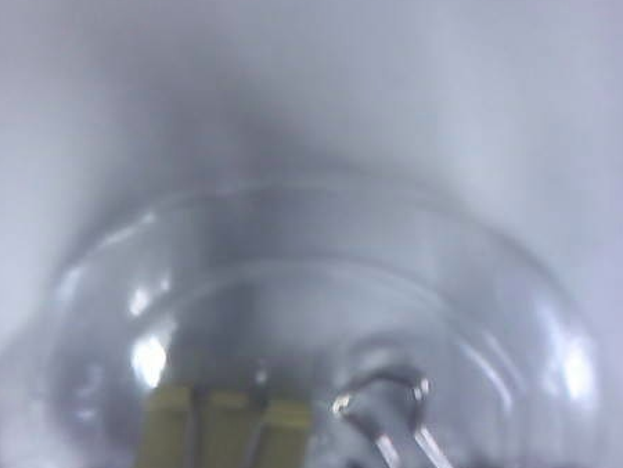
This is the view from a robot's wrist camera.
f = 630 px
1. Any idea how far pixel (212, 417) is from pixel (530, 369)? In cm, please.
Estimated: 4.9 cm.
2. If I drew a straight line from pixel (112, 0) to pixel (392, 380), how long would it be? In cm, please.
approx 6.5 cm
3. Give me the range from the camera to pixel (571, 355). In cm, please.
Roughly 9.0 cm from the viewpoint.
4. Report the point-to-point distance between pixel (40, 298) and pixel (571, 355). In cm, please.
It comes to 7.7 cm.
5. What's the camera depth reading for pixel (392, 380)? In cm, please.
9.6 cm from the camera.
6. What distance is pixel (212, 417) from the camera at? In cm, please.
10.0 cm from the camera.
7. Pixel (112, 0) and pixel (515, 460): how much farther off is the second one? In cm, please.
Around 3.0 cm deeper.
8. What's the z-distance of pixel (530, 369) from the camera? In cm, please.
9.3 cm.
